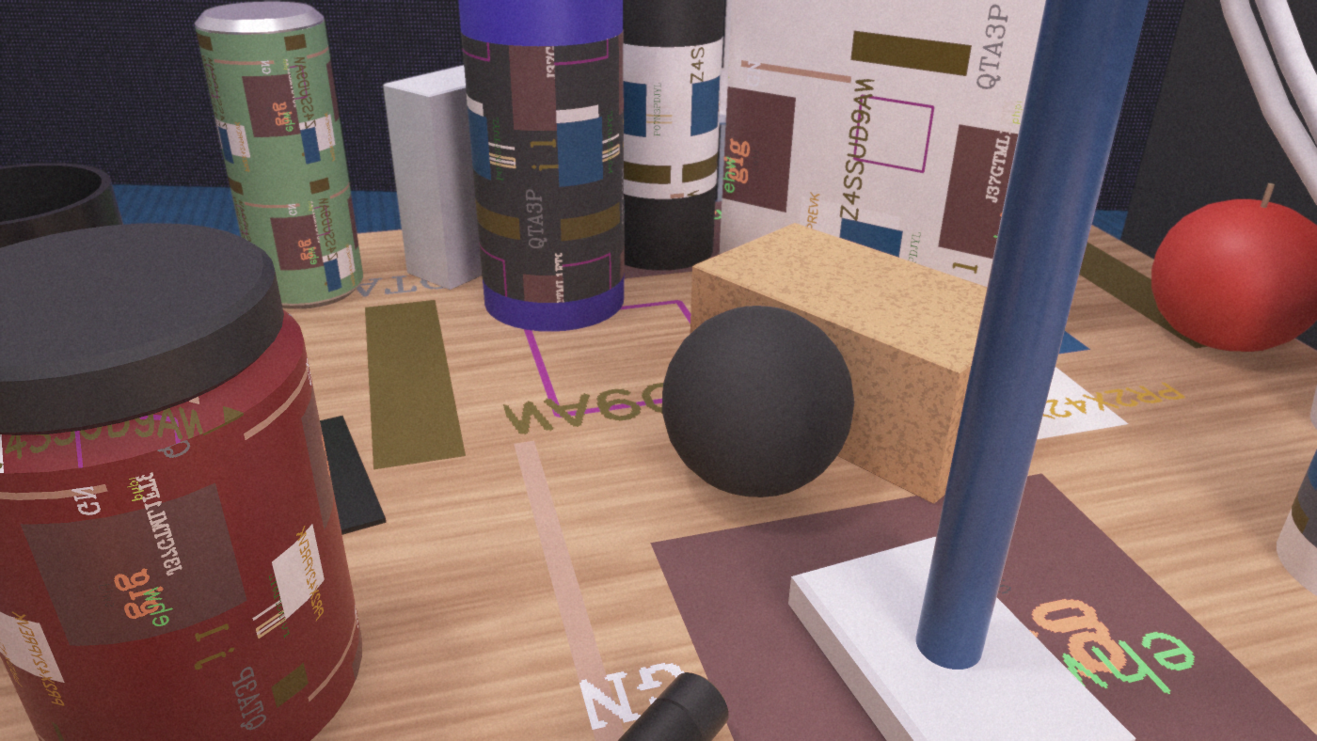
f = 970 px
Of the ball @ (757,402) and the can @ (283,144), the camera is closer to the ball.
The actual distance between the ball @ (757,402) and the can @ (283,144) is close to 10.0 inches.
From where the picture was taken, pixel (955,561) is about 9.5 inches away.
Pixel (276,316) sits 8.4 inches from the camera.
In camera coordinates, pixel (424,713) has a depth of 10.3 inches.
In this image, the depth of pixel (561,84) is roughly 15.6 inches.
